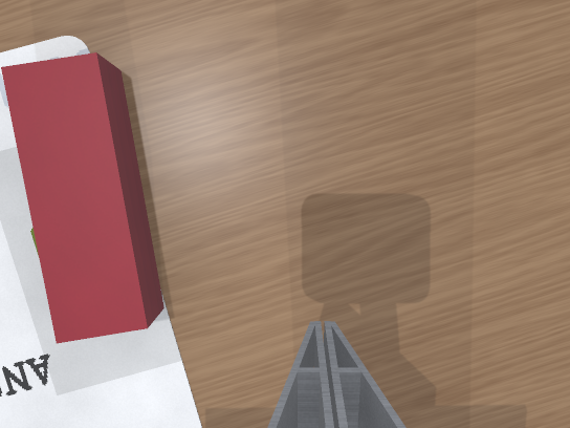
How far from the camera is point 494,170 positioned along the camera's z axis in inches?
9.22

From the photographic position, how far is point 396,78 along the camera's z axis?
230 mm

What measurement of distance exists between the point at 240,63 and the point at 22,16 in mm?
94

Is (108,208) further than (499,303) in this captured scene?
No

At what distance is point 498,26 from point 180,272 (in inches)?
6.98

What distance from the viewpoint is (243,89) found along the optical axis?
228 mm

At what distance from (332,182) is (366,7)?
0.08 m

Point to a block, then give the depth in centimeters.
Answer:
(84, 195), 19.7 centimeters

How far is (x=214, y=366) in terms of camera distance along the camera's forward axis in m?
0.24

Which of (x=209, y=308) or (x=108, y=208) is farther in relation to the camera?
(x=209, y=308)

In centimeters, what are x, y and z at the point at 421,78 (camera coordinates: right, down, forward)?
(6.0, -6.0, 23.0)

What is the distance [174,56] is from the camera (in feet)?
0.74

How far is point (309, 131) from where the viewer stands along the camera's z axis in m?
0.23

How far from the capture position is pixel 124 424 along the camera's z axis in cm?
23.6

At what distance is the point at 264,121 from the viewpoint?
0.753 ft

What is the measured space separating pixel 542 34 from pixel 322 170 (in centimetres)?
11.4

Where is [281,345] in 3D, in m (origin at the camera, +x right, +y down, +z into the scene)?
(-0.002, 0.060, 0.236)
